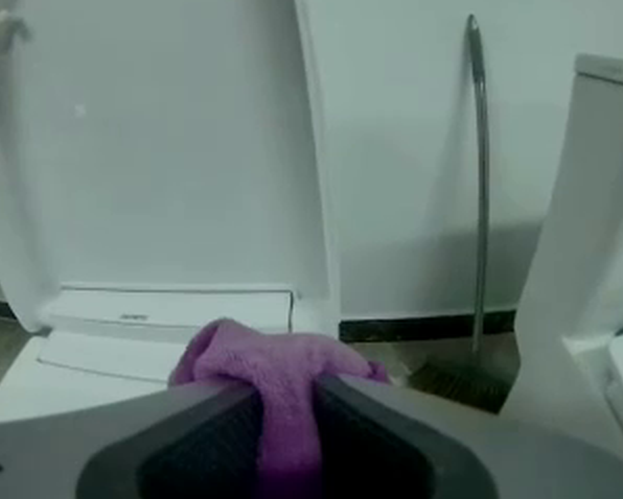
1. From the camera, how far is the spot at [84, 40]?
about 0.223 m
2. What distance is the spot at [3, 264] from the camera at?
about 0.278 m
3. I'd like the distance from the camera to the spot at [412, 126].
about 0.552 m
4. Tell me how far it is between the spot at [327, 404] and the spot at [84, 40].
about 0.357 m
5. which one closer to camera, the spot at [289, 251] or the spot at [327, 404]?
the spot at [327, 404]
